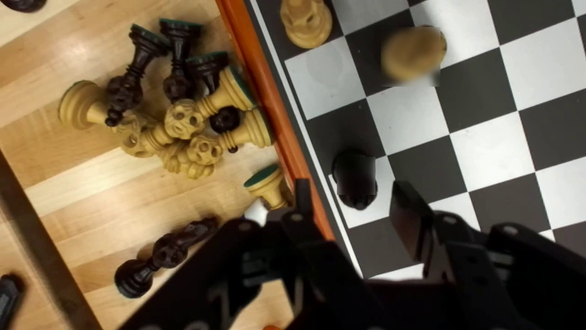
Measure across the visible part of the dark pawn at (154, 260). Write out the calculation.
Real size ≈ 8.8 cm
Edge pixels: (119, 291), (205, 218)
Apparent size = √((205 - 119)² + (291 - 218)²) = 113 px
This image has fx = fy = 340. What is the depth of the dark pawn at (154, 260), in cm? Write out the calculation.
Distance from the camera = focal length × real size / apparent size = 340 × 8.8 / 113 = 26.5 cm
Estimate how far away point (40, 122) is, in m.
0.270
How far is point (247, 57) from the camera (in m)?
0.218
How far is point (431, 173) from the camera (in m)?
0.216
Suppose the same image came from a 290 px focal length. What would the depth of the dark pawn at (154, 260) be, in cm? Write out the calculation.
Distance from the camera = focal length × real size / apparent size = 290 × 8.8 / 113 = 22.6 cm
